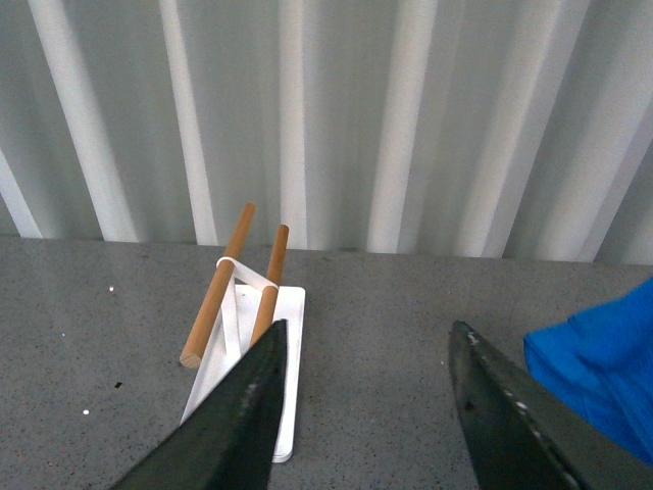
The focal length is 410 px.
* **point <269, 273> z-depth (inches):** 16.6
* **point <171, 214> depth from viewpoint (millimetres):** 700
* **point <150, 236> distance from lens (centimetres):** 69.4
